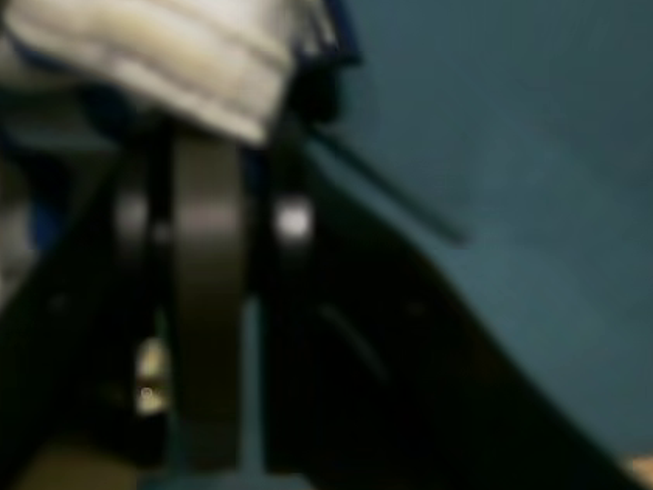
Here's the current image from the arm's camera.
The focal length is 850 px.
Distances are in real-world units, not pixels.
The vector from the spot at pixel <515, 78> to the spot at pixel <545, 31> has a length of 0.3 inches.
The depth of the spot at pixel <266, 75> is 4.0 inches.
The z-distance from the camera to the spot at pixel <182, 196> is 3.7 inches.
